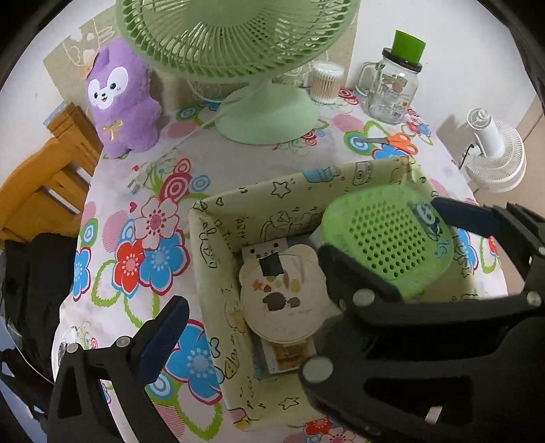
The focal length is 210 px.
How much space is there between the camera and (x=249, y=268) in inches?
7.17

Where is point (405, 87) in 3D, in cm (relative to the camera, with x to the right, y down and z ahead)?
(21.6, -24.8, 22.7)

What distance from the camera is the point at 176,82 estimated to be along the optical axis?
11.08 inches

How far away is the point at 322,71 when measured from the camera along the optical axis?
266 millimetres

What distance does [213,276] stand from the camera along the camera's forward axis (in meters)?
0.124

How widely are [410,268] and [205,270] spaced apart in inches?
4.70

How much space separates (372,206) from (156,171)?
29.8 centimetres

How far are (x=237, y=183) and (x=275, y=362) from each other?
20.8 cm

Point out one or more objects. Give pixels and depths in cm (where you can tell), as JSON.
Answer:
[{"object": "flowered tablecloth", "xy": [143, 239], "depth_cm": 23.0}, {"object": "box", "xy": [218, 245], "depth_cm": 15.0}, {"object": "purple plush", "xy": [119, 102], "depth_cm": 20.0}, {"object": "white card", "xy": [290, 358], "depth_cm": 15.6}, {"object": "glass jar mug", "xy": [392, 92]}, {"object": "wooden chair", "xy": [44, 177]}]

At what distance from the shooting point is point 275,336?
154mm

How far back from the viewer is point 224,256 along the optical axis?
0.522 feet

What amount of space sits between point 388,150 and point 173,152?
1.127ft

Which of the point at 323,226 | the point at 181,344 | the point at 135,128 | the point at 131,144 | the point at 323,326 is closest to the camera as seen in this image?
the point at 323,226

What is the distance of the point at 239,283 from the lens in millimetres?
186

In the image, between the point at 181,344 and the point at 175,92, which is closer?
the point at 181,344

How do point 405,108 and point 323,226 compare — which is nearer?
point 323,226

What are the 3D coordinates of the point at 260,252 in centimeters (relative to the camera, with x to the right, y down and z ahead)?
(-1.3, 1.3, 19.2)

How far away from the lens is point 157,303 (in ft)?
0.660
